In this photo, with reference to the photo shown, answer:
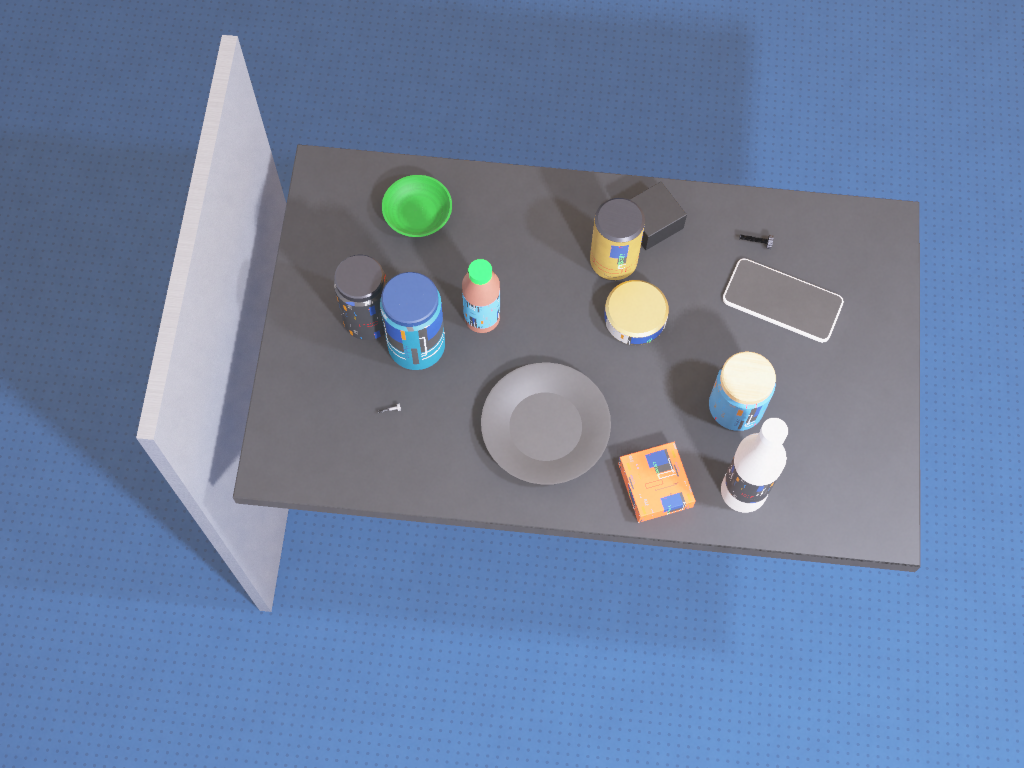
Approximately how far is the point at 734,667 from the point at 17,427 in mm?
1341

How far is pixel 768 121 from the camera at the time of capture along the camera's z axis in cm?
282.6

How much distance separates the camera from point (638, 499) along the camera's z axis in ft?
6.007

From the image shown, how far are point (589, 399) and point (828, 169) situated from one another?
111.6cm

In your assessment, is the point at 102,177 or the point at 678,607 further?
the point at 102,177

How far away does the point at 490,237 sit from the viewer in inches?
78.76

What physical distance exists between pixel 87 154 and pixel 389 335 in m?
1.221

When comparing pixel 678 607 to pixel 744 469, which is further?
pixel 678 607

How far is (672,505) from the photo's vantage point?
1.828 meters

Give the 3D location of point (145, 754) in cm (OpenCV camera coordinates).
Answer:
(-60.7, 61.4, 237.0)

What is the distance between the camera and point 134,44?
288.6 cm

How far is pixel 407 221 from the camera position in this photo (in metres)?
2.005

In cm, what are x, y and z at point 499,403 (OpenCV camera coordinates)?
(-1.7, 2.6, 189.5)

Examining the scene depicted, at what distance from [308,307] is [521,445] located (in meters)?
0.354

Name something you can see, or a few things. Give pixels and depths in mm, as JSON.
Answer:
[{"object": "plate", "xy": [545, 423], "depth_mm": 1894}]

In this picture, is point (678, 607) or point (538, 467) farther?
point (678, 607)

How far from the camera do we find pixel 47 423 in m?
2.585

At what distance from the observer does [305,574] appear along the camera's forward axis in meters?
2.484
